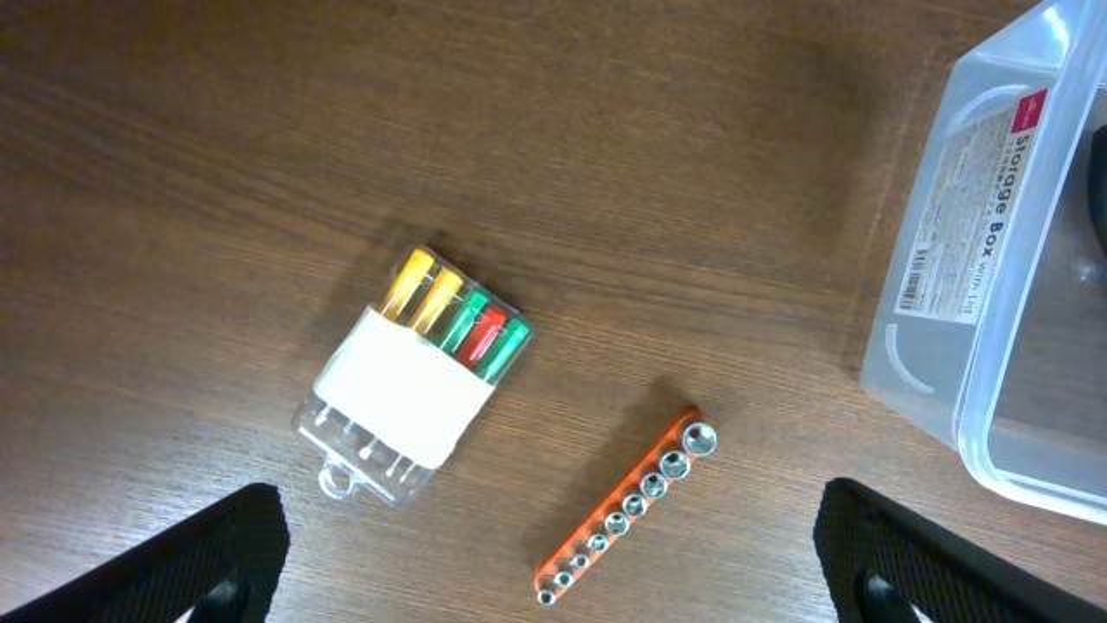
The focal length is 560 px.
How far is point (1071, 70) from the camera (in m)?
0.16
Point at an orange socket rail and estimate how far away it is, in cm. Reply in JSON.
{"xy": [575, 547], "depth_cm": 27.3}
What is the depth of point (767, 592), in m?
0.28
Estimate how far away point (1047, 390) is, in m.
0.26
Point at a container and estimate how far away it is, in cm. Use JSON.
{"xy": [986, 353], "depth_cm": 17.1}
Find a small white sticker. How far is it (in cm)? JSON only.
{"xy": [986, 154], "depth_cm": 20.0}
